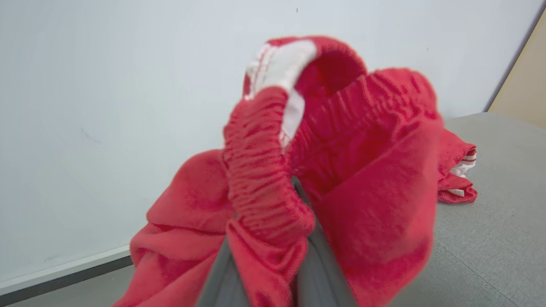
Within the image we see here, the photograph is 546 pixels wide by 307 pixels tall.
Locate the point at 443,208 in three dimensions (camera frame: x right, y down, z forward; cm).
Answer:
(30.2, 9.7, 44.2)

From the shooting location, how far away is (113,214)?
0.529 m

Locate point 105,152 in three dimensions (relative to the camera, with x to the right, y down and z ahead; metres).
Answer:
(-0.314, -0.001, 0.462)

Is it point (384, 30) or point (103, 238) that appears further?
point (384, 30)

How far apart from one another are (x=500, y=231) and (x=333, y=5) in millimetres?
549

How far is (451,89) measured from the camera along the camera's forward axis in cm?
107.8

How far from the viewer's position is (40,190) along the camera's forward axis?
429 millimetres

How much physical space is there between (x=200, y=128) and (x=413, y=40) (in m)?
0.695

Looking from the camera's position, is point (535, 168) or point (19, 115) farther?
point (535, 168)

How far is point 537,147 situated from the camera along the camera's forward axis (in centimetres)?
68.4

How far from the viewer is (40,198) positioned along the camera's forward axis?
434 mm

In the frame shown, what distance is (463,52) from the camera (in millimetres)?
971

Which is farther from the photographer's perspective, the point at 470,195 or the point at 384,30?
the point at 384,30

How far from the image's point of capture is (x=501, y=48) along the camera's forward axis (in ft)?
3.718

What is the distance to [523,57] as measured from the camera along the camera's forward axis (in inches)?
45.35

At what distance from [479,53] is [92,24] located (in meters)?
1.336

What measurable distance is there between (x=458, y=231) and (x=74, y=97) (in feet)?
2.177
